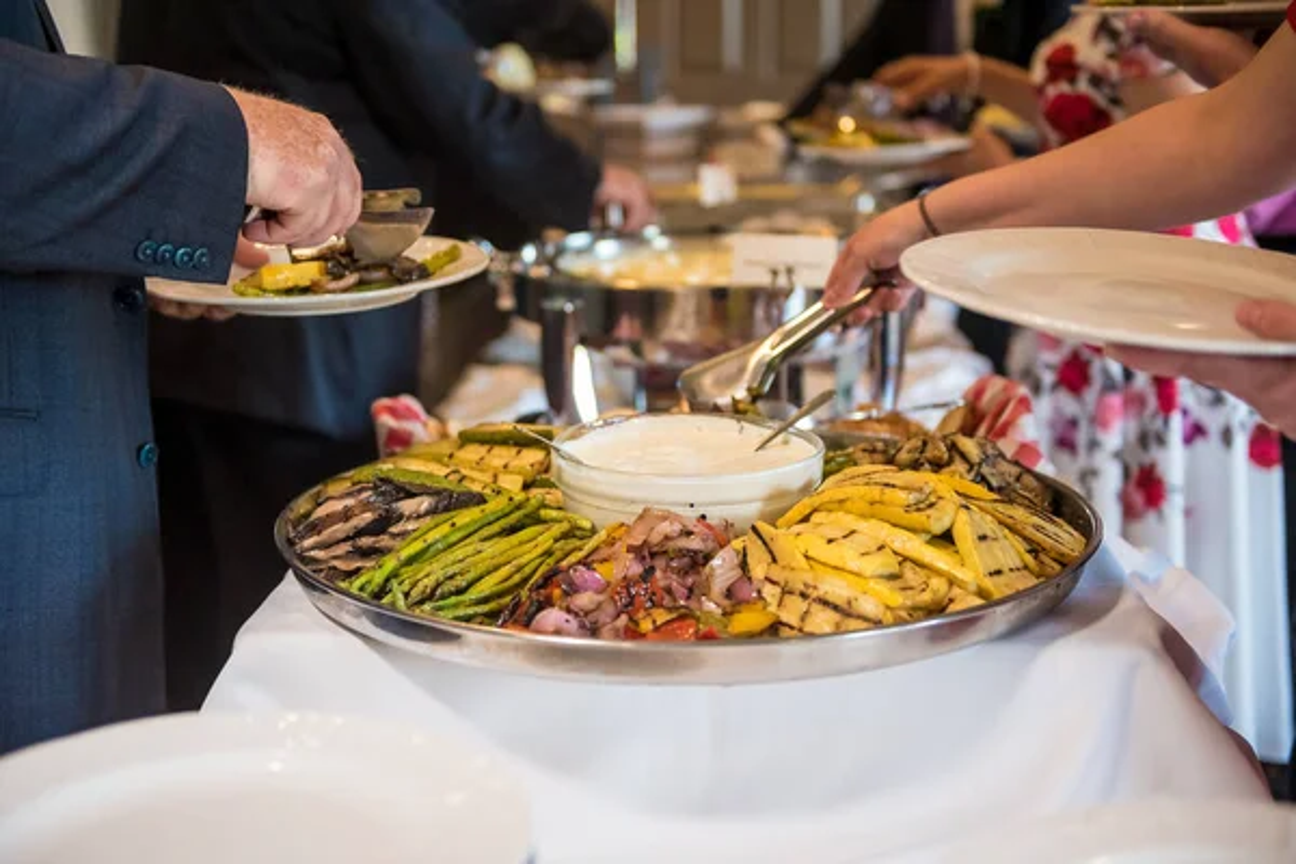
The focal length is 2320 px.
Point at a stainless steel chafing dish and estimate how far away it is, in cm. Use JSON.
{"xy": [662, 312], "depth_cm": 222.7}
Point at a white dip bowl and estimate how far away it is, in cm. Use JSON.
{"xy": [685, 467], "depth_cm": 170.7}
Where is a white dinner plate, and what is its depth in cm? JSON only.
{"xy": [327, 303], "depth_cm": 179.6}
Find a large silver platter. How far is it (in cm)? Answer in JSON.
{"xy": [696, 651], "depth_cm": 143.4}
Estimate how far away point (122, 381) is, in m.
1.870
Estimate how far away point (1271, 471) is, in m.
2.596
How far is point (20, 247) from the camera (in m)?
1.627
